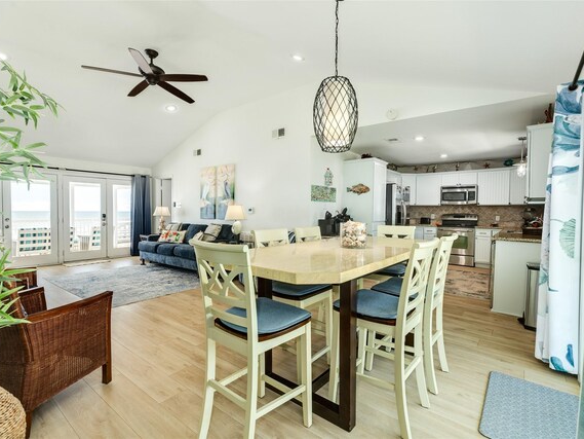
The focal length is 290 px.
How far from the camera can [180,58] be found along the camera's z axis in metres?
4.32

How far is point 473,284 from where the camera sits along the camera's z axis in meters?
4.68

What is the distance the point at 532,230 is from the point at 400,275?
2.51 metres

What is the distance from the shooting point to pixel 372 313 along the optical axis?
1669mm

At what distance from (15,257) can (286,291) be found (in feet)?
22.2

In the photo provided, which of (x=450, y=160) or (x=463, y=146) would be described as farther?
(x=450, y=160)

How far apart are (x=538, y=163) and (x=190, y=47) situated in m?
4.45

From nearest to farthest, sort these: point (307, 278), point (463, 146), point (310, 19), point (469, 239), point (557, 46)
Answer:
point (307, 278)
point (557, 46)
point (310, 19)
point (463, 146)
point (469, 239)

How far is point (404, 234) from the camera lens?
3.13 metres

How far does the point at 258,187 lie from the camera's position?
5.69 m

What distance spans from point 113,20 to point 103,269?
4399 mm

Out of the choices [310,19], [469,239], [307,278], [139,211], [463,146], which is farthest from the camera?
[139,211]

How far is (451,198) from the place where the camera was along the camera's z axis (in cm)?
661

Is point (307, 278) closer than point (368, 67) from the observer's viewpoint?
Yes

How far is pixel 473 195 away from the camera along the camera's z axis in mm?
6314

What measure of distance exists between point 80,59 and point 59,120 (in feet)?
6.00

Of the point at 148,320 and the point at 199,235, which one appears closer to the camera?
the point at 148,320

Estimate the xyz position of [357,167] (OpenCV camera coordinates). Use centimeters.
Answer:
(119, -94, 528)

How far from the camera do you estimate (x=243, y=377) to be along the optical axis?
6.95ft

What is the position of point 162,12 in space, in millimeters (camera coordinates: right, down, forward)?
(-1467, -2343, 3356)

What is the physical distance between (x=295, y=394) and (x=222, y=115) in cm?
596

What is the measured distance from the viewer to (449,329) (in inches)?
115

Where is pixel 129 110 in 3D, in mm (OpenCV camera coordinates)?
(-3112, -2089, 5686)
